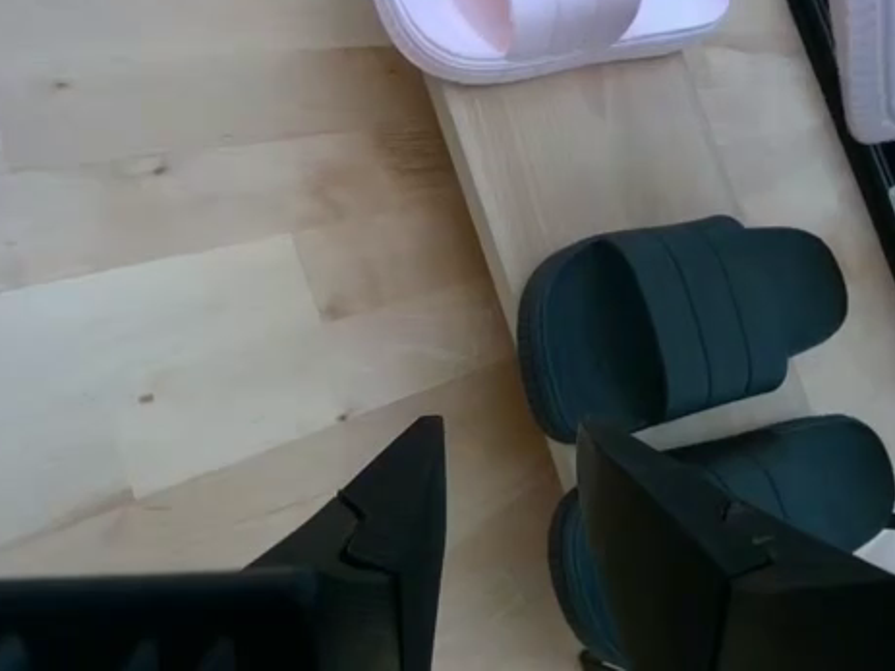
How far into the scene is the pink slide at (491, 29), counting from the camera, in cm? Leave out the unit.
28.4
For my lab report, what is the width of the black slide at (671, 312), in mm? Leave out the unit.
86
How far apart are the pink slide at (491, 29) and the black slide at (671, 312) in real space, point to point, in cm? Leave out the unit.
15.1
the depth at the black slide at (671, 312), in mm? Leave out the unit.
276
